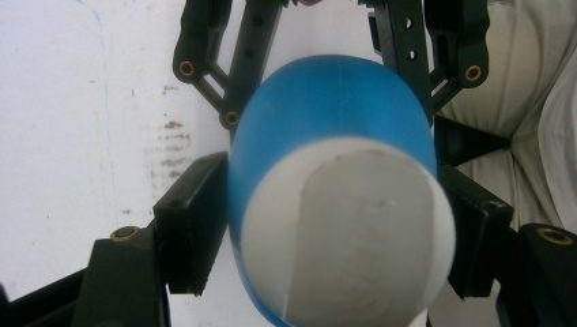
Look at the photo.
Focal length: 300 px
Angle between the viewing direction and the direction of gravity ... 5°
